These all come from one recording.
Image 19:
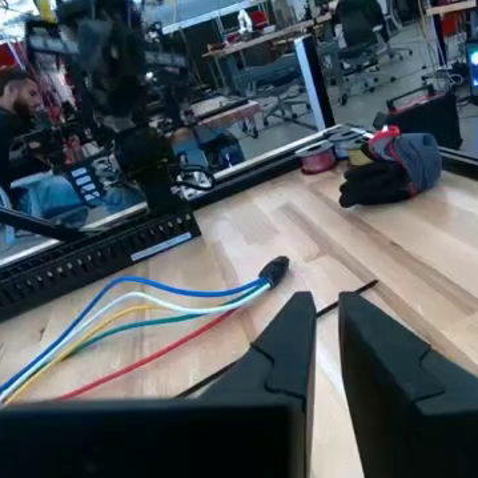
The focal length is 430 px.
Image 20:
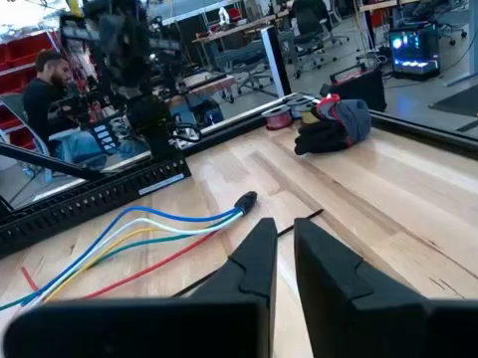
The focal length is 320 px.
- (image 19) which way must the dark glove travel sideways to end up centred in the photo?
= left
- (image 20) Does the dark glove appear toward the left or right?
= right
